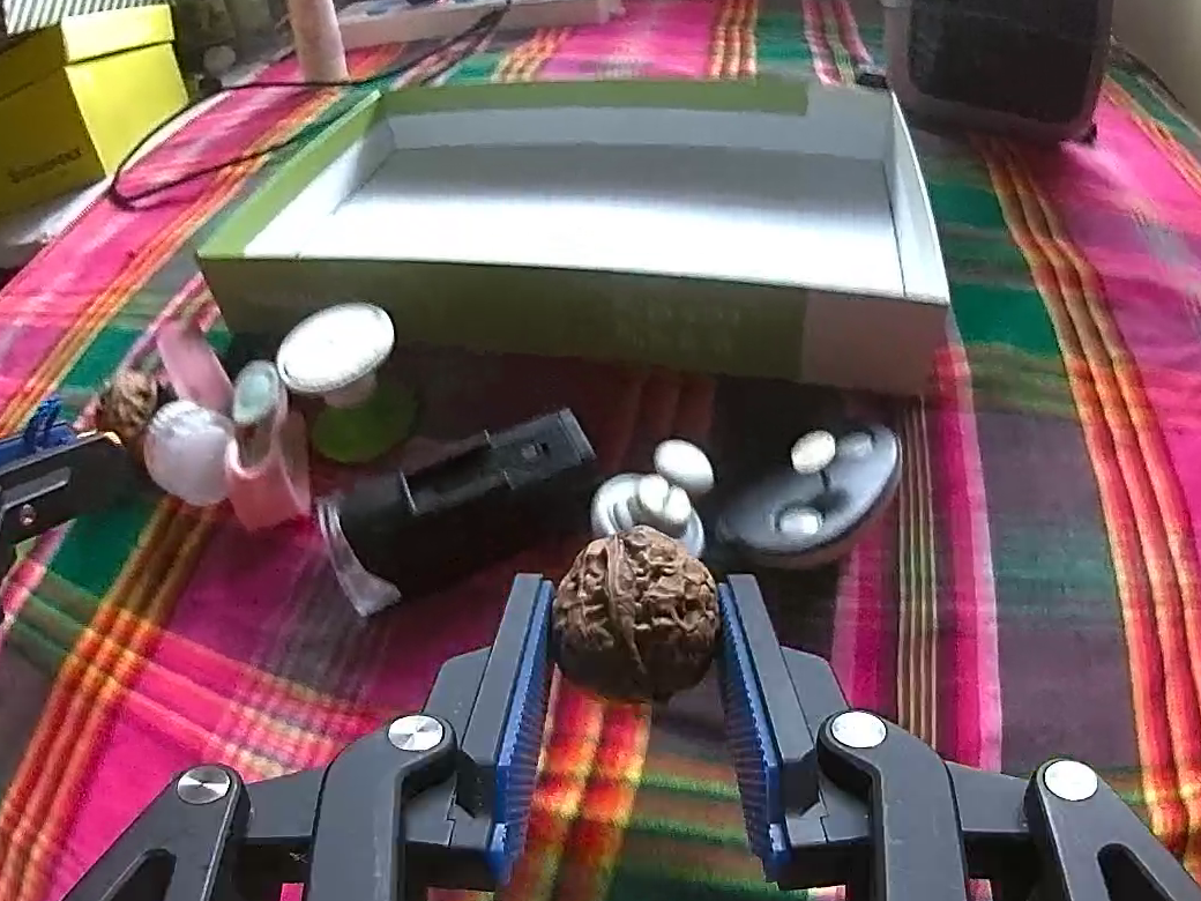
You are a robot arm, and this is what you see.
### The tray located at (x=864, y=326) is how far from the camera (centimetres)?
Its depth is about 17.8 cm.

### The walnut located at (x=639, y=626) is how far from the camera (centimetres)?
Its depth is about 10.5 cm.

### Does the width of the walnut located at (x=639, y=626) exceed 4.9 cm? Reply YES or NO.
NO

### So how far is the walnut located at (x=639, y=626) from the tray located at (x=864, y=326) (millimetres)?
About 110 mm.

